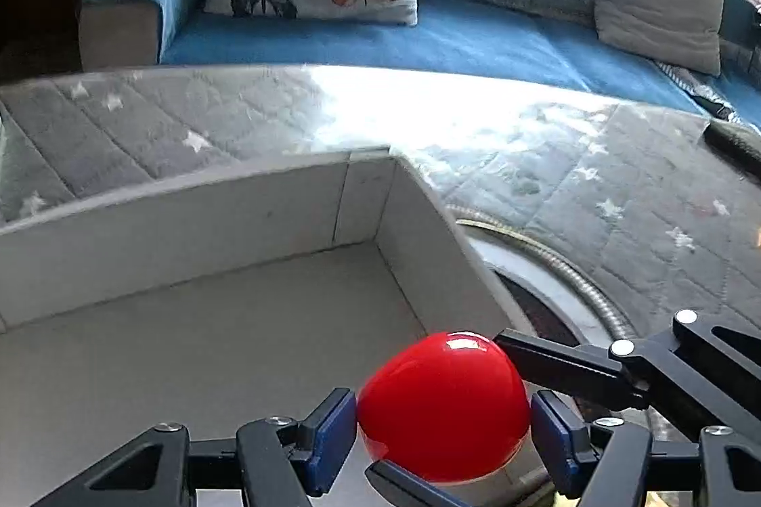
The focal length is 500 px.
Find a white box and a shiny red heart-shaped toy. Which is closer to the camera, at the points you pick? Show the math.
White box: pixel (212, 302), depth ≈ 25.3 cm
Shiny red heart-shaped toy: pixel (446, 411), depth ≈ 13.8 cm
Compare the depths: 13.8 < 25.3
Closer to the camera: shiny red heart-shaped toy
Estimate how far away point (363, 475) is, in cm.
21.9
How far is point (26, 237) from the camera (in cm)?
17.4
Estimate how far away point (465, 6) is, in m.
1.488
